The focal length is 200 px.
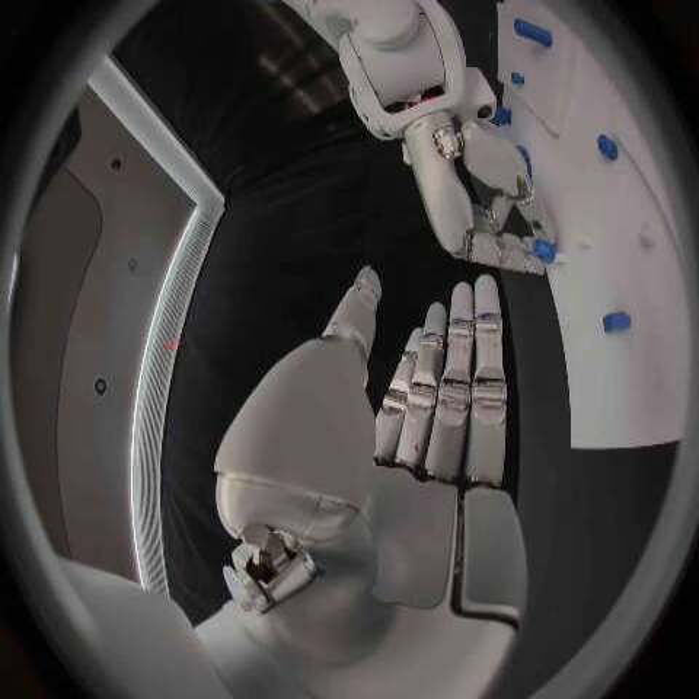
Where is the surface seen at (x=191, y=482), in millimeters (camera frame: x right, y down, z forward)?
(-732, 485, 642)

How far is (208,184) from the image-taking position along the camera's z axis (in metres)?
1.14

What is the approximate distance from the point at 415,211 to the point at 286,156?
3.894ft

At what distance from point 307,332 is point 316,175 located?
895 mm

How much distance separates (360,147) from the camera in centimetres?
102.3

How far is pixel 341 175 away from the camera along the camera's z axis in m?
0.97

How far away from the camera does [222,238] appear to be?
1.17m

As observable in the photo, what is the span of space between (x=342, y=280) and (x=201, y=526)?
3.402 ft

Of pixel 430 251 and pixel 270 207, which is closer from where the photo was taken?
pixel 430 251

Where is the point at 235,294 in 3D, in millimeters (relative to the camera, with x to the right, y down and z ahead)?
(-605, -227, 903)

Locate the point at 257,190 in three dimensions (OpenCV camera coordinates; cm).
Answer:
(-74.3, -99.8, 124.7)

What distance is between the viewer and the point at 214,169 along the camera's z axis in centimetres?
112.9

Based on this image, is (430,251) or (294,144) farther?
(294,144)

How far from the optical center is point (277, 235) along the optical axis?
3.129ft

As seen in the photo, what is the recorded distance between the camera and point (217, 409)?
717 mm

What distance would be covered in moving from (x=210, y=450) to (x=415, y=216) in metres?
1.17

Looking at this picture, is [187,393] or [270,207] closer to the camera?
[187,393]

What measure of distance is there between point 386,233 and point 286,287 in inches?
18.04

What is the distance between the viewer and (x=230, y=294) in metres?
0.91

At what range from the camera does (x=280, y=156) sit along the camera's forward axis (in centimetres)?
121.7

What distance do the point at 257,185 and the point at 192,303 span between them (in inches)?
35.36
